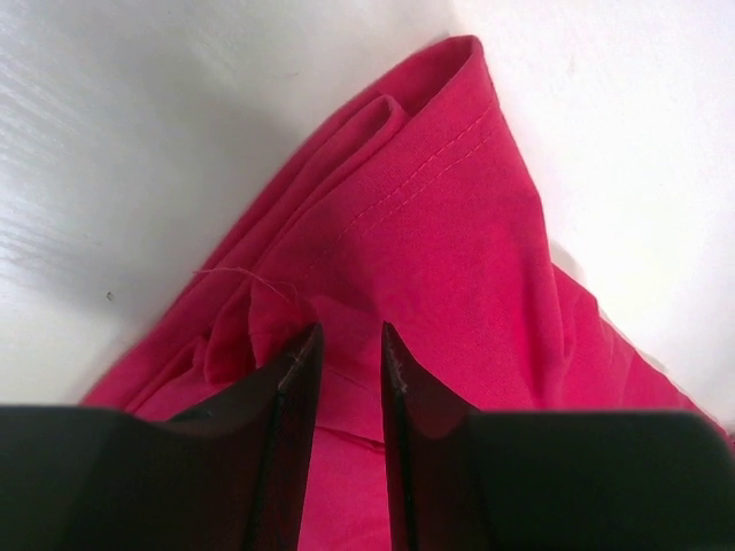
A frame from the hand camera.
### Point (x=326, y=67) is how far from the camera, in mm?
About 117 mm

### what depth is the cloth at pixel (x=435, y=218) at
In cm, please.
About 14.7 cm

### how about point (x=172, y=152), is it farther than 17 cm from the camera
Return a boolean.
False

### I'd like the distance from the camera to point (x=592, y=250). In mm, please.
About 206 mm

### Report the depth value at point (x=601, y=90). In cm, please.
About 16.2 cm

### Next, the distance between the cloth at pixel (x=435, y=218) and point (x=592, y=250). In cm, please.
About 10.0 cm

